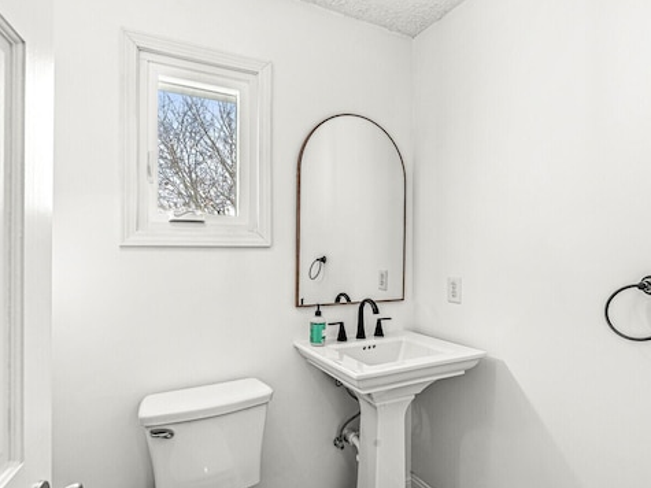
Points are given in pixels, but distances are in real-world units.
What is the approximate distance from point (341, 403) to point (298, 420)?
0.76ft

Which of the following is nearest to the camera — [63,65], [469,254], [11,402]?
[11,402]

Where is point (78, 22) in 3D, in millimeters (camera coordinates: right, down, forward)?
(-866, -775, 1455)

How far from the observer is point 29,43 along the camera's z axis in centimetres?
62

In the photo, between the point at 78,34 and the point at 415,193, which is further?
the point at 415,193

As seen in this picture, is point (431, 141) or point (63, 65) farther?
point (431, 141)

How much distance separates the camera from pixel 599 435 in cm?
132

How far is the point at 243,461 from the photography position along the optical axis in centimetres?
146

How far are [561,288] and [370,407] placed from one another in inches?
33.3

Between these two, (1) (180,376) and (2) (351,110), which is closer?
(1) (180,376)

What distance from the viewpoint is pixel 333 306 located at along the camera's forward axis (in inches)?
75.2

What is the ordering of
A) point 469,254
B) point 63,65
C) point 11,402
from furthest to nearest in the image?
point 469,254 > point 63,65 > point 11,402

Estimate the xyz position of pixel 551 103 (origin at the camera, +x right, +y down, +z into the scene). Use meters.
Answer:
(0.81, -0.50, 1.50)

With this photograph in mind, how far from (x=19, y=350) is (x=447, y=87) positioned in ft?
6.29

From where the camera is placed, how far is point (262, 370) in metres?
1.73

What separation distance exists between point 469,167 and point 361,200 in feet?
1.66

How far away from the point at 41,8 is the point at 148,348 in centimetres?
118

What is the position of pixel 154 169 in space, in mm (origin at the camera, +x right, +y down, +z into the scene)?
(-658, -285, 1576)

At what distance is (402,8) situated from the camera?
1.93 metres

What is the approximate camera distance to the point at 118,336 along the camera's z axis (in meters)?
1.49

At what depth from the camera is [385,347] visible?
1903 millimetres

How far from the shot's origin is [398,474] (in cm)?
165

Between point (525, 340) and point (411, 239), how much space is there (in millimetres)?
770
